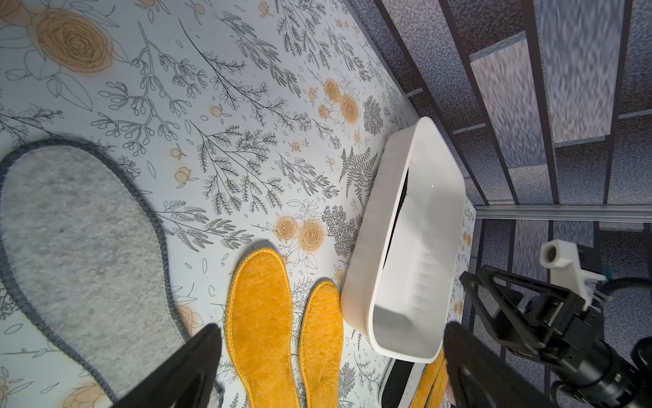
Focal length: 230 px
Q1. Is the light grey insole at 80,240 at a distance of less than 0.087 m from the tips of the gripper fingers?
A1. nope

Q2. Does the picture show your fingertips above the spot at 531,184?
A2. nope

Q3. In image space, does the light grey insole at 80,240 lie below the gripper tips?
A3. nope

